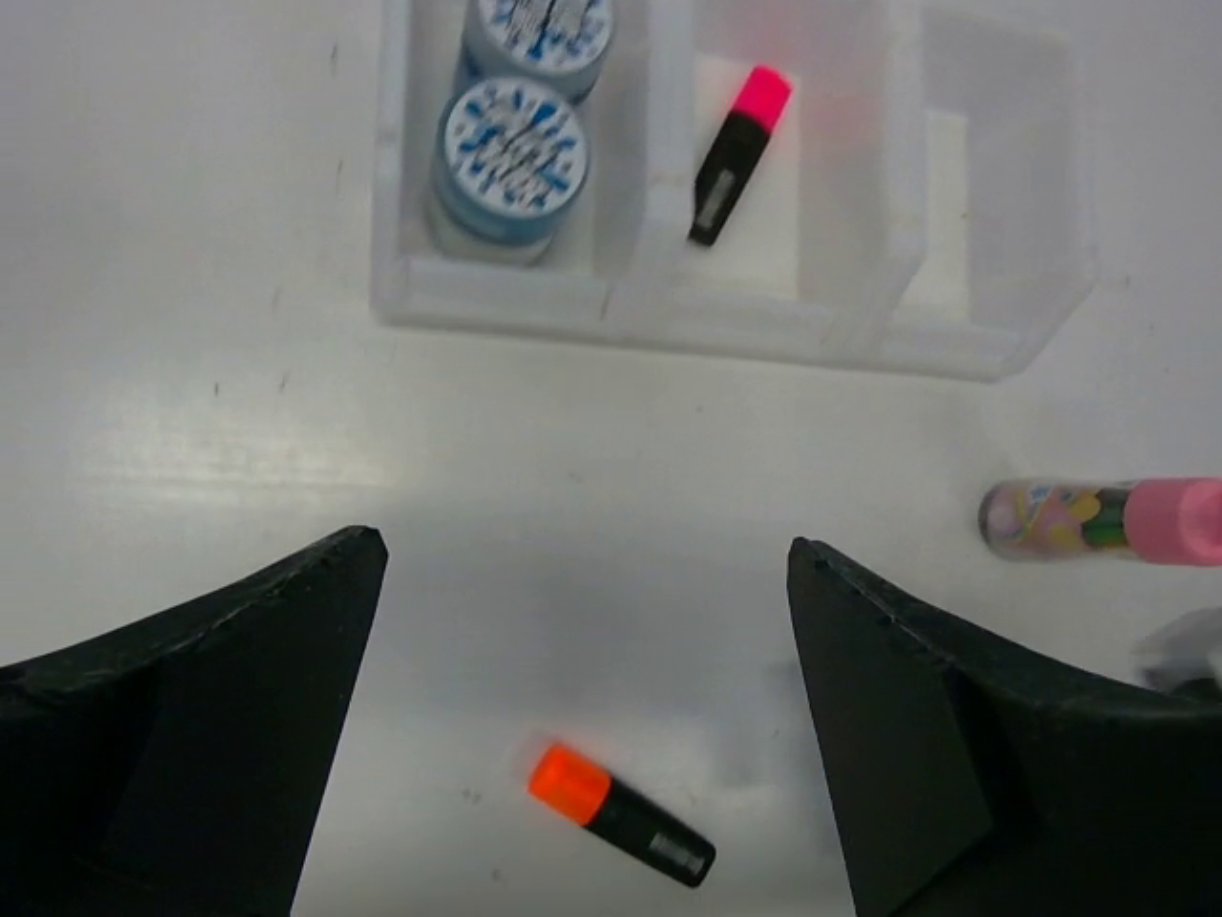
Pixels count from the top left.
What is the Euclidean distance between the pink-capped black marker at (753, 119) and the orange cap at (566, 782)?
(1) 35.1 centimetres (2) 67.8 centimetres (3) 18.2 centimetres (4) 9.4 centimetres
1
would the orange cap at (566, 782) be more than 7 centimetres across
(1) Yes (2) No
2
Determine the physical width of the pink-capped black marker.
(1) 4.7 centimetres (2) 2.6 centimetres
2
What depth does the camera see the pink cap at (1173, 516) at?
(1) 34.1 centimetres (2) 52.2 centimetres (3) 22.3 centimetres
1
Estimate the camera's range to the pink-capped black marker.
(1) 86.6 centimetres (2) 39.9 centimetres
2
